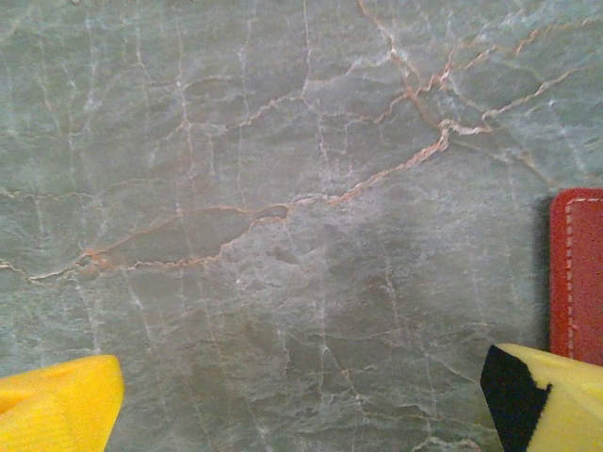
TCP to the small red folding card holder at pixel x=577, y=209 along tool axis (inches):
1
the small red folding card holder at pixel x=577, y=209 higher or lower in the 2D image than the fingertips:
higher
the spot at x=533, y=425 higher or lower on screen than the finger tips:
lower
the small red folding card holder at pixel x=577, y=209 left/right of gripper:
right
